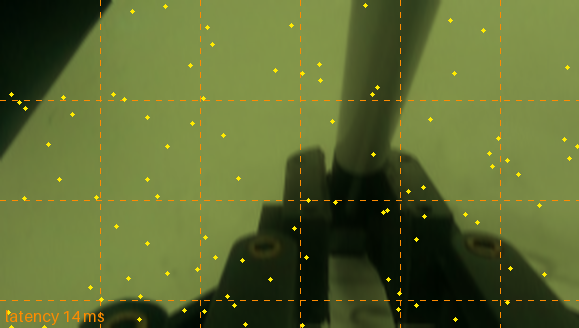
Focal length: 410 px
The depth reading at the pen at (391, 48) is 0.062 meters.
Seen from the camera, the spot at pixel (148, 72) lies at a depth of 0.195 meters.
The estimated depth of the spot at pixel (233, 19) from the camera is 0.192 meters.
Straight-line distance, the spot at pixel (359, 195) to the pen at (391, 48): 0.047 meters.
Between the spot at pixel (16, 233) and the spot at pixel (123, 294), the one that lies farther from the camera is the spot at pixel (16, 233).
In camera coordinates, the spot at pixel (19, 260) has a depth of 0.183 meters.
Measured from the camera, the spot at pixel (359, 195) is 0.101 meters away.
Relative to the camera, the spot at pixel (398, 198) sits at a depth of 0.081 meters.
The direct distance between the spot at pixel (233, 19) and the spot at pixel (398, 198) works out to 0.141 meters.
